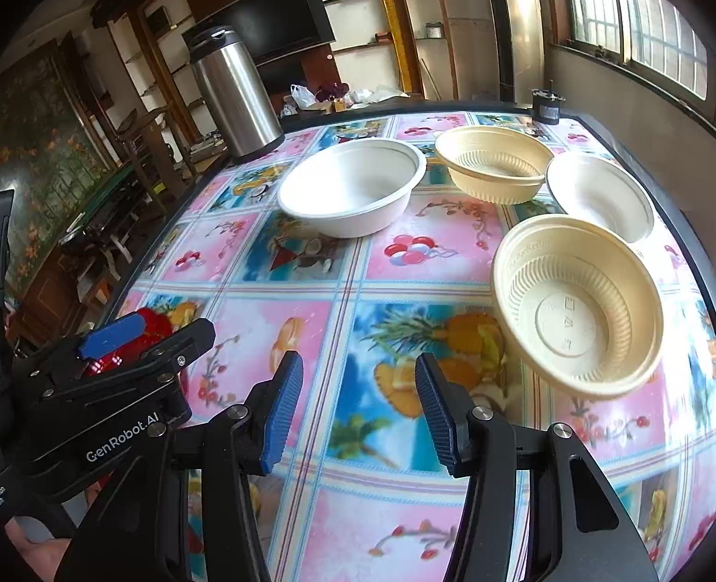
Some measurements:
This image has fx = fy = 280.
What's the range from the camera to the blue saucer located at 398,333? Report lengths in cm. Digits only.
not visible
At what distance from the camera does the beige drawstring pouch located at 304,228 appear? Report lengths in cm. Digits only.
beige drawstring pouch not found
Locate a cream ribbed bowl with one point.
575,308
What distance is the large white bowl located at 352,189 from the camera at? Report lengths in cm. Digits only.
32.1
